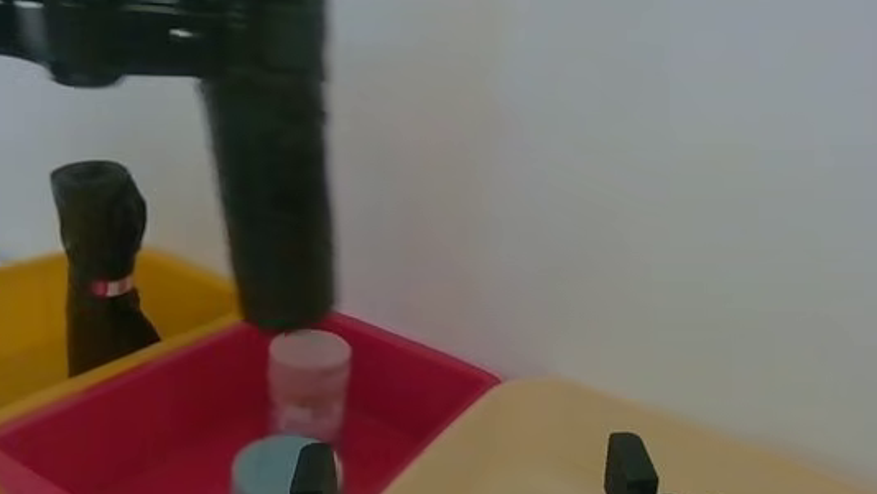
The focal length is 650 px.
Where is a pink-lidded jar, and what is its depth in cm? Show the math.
Position in the image: (308, 361)
Endpoints: (268, 379), (347, 389)
Apparent size = sqrt((347 - 268)**2 + (389 - 379)**2) = 80 px
Real size ~ 4.7 cm
Depth = focal length * real size / apparent size = 650 * 4.7 / 80 = 38.2 cm
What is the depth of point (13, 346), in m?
0.475
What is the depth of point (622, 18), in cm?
33.3
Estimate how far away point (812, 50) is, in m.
0.295
